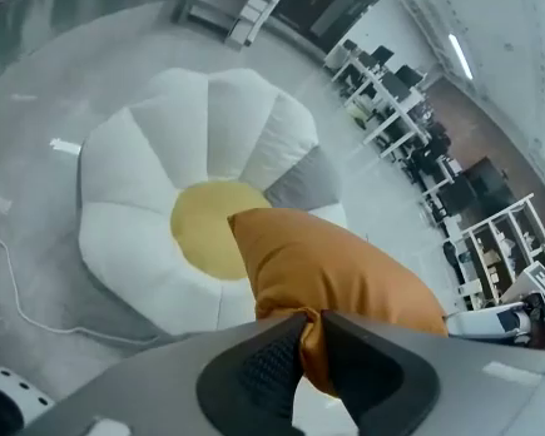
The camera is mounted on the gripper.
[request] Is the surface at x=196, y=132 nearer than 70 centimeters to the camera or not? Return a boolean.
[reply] True
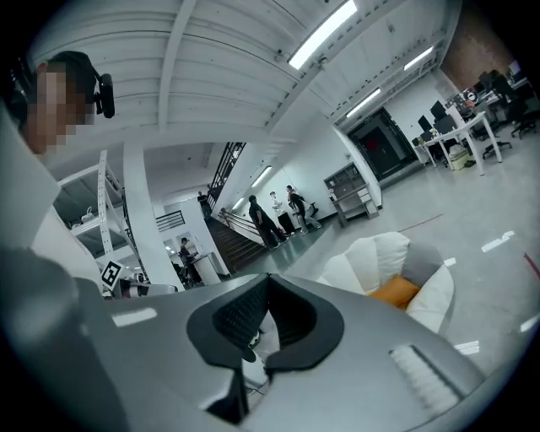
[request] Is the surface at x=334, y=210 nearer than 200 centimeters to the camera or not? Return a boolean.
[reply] False
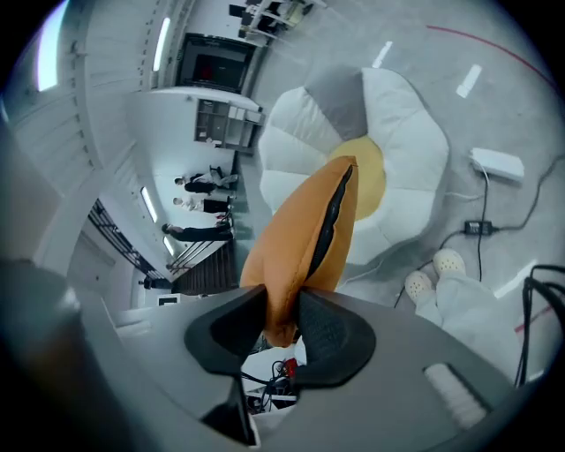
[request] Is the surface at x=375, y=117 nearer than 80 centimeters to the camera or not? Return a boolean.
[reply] True
